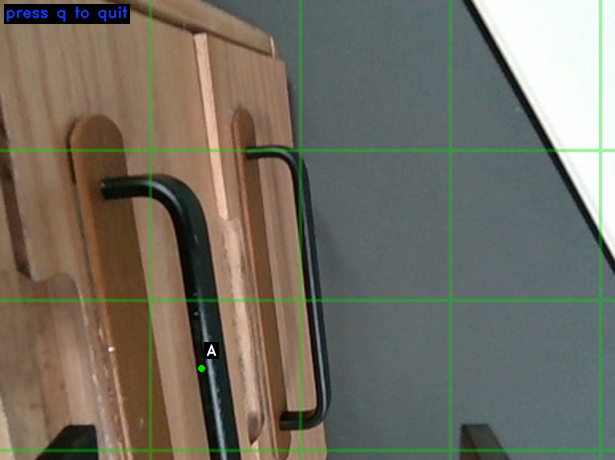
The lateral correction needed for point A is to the left.
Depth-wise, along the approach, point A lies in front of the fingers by 5.0 cm.
